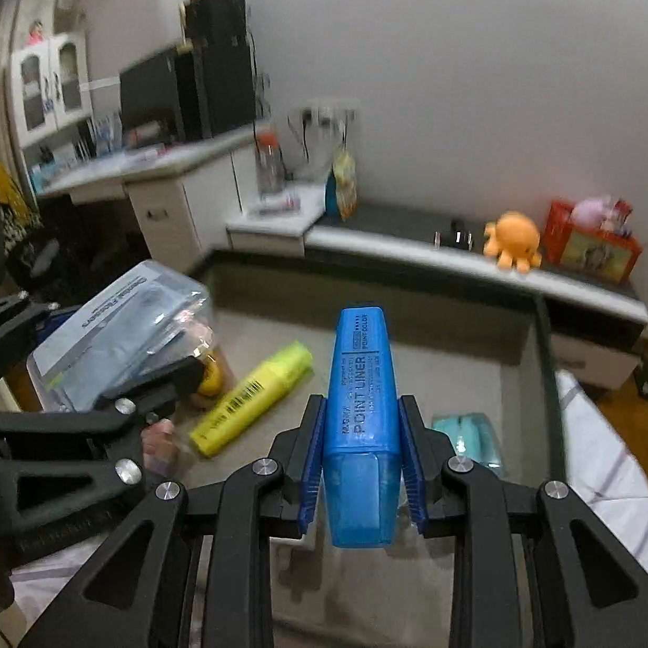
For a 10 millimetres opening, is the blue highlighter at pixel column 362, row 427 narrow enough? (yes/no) no
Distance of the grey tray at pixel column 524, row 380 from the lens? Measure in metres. 0.209 metres
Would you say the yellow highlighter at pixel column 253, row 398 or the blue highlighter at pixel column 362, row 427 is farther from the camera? the yellow highlighter
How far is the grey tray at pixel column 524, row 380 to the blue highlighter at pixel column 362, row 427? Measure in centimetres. 16.2 centimetres
